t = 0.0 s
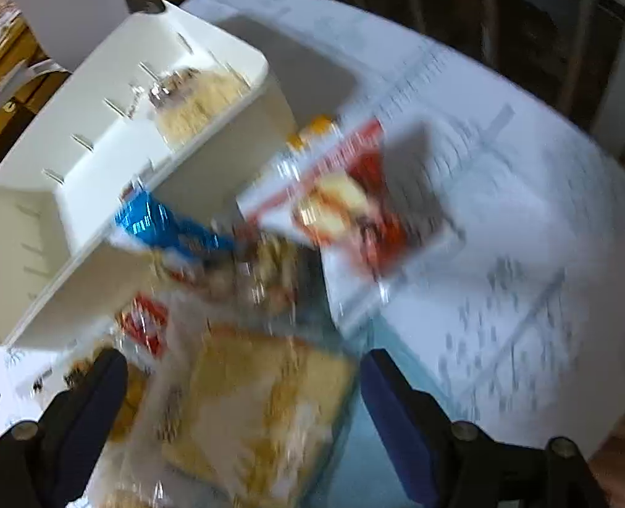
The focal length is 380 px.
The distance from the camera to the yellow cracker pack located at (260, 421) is 20.8 cm.
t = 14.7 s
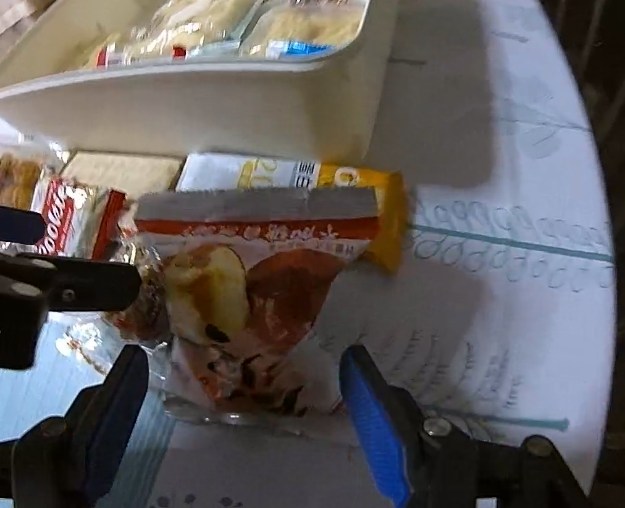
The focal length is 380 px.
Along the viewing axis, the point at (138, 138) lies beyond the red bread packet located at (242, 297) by 9.7 cm.
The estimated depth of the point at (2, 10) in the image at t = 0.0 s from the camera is 79.8 cm.
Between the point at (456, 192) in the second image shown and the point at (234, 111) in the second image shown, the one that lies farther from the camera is the point at (456, 192) in the second image shown.
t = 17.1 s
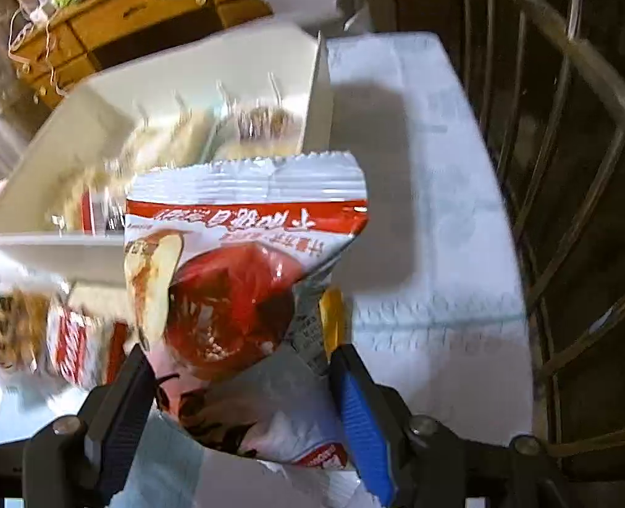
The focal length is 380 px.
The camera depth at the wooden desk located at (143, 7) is 89.9 cm.
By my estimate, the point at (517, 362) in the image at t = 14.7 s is 15.8 cm from the camera.
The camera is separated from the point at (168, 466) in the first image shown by 20.8 cm.
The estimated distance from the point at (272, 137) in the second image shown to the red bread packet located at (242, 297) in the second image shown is 9.8 cm.
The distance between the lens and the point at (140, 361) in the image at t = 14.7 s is 10.2 cm.
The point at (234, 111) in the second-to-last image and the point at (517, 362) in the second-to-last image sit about 18.1 cm from each other.
